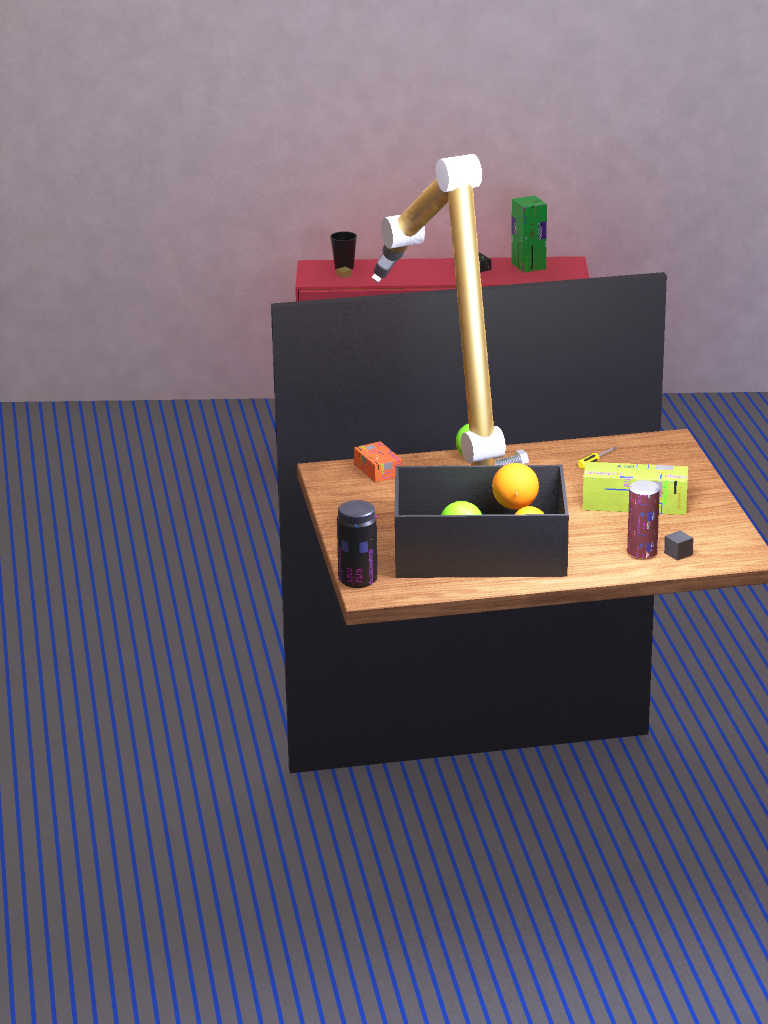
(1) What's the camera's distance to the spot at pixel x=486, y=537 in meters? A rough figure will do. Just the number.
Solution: 4.2
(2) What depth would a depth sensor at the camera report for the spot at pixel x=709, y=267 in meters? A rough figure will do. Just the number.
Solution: 6.8
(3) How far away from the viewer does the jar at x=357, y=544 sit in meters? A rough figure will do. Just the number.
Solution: 4.2
